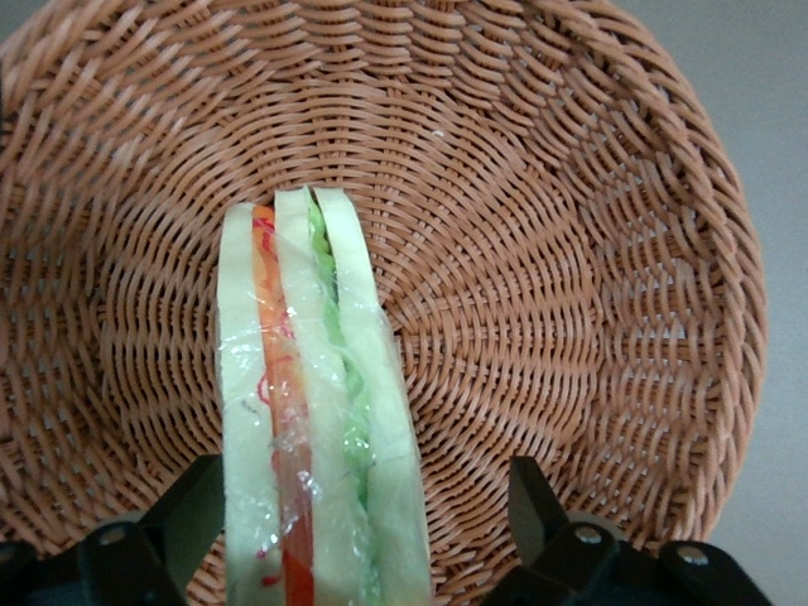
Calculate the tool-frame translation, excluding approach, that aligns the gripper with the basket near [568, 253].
Correction is 8.0 cm to the right and 6.8 cm up.
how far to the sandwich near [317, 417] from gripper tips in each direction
To get to the sandwich near [317, 417]: 1.1 cm to the left, 3.0 cm up and 3.2 cm back.
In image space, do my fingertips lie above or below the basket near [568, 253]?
The fingertips appear below the basket near [568, 253] in the picture.
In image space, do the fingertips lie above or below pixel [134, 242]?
In the shot, the fingertips are below pixel [134, 242].
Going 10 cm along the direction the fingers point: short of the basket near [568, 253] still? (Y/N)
N
